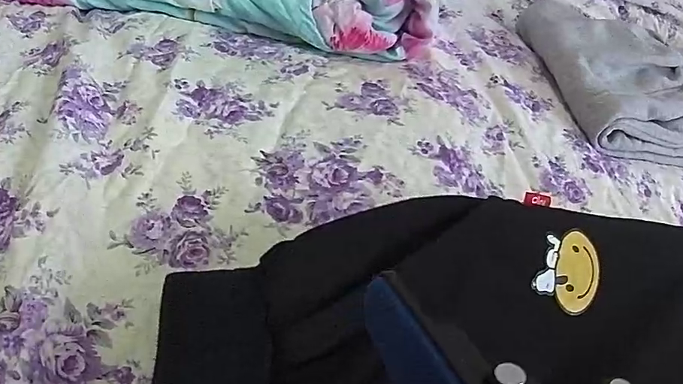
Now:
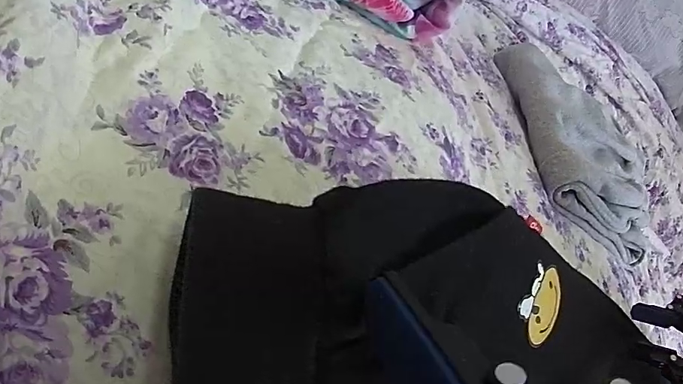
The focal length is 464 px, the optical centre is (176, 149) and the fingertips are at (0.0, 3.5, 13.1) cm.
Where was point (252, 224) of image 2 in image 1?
[209, 292]
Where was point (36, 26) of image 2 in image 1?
[49, 187]
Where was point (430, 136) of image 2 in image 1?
[421, 152]
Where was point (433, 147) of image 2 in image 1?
[426, 162]
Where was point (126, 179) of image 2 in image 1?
[135, 279]
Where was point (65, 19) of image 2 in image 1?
[72, 174]
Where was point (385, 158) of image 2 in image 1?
[367, 193]
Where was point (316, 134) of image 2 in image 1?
[297, 196]
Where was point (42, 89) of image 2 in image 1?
[62, 228]
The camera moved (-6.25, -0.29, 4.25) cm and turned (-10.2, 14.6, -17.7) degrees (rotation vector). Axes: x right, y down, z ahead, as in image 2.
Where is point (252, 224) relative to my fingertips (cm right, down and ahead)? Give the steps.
Match in image 1: (209, 292)
Lens distortion: small
Corrected for the turn = (209, 292) rotated by (10.2, -14.6, 17.7) degrees = (60, 194)
Shift in x = 60 − 252 = -192 px
Pixels from centre = 60 − 176 = -116 px
Depth = (focal length × move right − pixels from centre × move ahead) / shift = (464 × (-6.25) − (-116) × 4.25) / (-192) = (-2900 − (-493)) / (-192) = -2407 / (-192) = 12.5 cm
Right of the camera = (x − centre x) × depth / focal length = (252 − 176) × 12.5 / 464 = 2.0 cm
Down from the camera = (y − centre y) × depth / focal length = (224 − 149) × 12.5 / 464 = 2.0 cm
From the fingertips = (right, down, depth) − fingertips = (2.0, 2.0, 12.5) − (0.0, 3.5, 13.1) = (2.0, -1.5, -0.6) cm
Would the fingertips close on that exact spot? maybe
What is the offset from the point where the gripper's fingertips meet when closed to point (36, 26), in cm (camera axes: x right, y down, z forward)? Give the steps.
Match in image 1: (49, 187)
Lens distortion: small
Corrected for the turn = (49, 187) rotated by (10.2, -14.6, 17.7) degrees = (-84, 39)
Shift in x = -84 − 36 = -120 px
Pixels from centre = -84 − 176 = -260 px
Depth = (focal length × move right − pixels from centre × move ahead) / shift = (464 × (-6.25) − (-260) × 4.25) / (-120) = (-2900 − (-1105)) / (-120) = -1795 / (-120) = 15.0 cm
Right of the camera ≈ -4.8 cm
Down from the camera ≈ -4.2 cm
From the fingertips = (right, down, depth) − fingertips = (-4.8, -4.2, 15.0) − (0.0, 3.5, 13.1) = (-4.8, -7.7, 1.9) cm
Would the fingertips close on that exact spot? no
